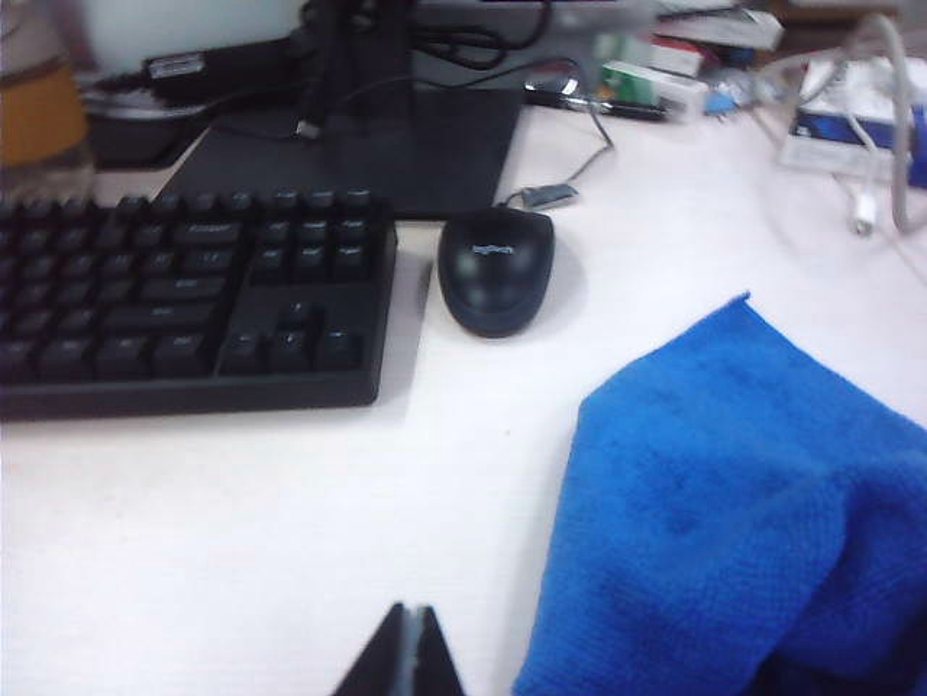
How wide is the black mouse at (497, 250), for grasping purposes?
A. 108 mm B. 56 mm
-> B
